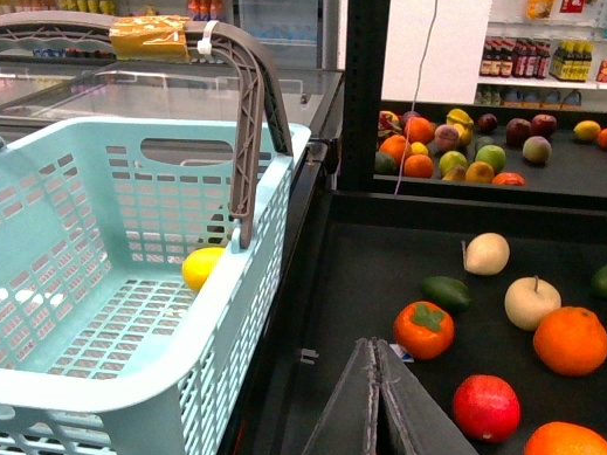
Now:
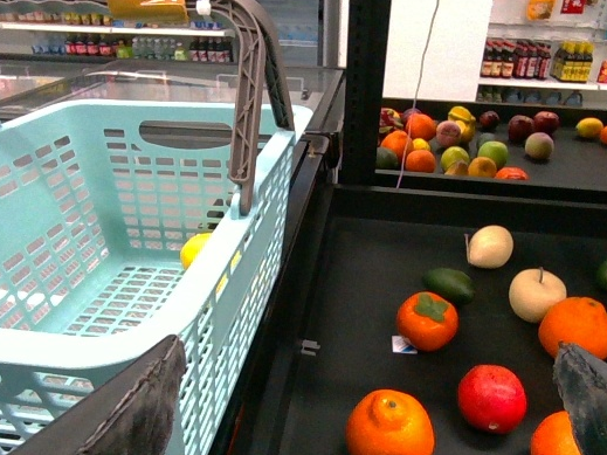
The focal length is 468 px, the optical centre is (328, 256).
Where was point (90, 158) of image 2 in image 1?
[93, 175]
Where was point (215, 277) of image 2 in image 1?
[217, 314]
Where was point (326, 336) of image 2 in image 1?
[325, 344]
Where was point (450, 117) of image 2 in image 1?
[449, 120]
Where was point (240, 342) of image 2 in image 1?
[240, 360]
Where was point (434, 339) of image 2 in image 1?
[430, 348]
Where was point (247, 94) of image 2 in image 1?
[247, 131]
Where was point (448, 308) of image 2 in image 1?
[444, 317]
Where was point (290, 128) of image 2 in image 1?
[289, 153]
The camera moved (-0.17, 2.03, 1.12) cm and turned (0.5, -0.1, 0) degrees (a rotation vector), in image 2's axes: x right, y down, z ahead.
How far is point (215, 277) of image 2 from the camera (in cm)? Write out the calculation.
Same point in image 1: (217, 314)
Lens distortion: small
With the camera's turn undone = (217, 314) rotated by (-0.5, 0.1, 0) degrees = (218, 318)
Disparity in y = 318 − 277 = 41 px
Pixels from centre = 318 − 256 = 62 px
Depth = (focal length × move down − pixels from centre × move ahead) ÷ disparity = (468 × 2.03 − 62 × 1.12) ÷ 41 = (950.04 − 69.44) ÷ 41 = 880.6 ÷ 41 = 21.5 cm
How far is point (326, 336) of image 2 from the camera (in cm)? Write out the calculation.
Same point in image 1: (325, 344)
Lens distortion: small
With the camera's turn undone = (325, 344) rotated by (-0.5, 0.1, 0) degrees = (326, 348)
Disparity in y = 348 − 336 = 12 px
Pixels from centre = 348 − 256 = 92 px
Depth = (focal length × move down − pixels from centre × move ahead) ÷ disparity = (468 × 2.03 − 92 × 1.12) ÷ 12 = (950.04 − 103.04) ÷ 12 = 847 ÷ 12 = 70.6 cm
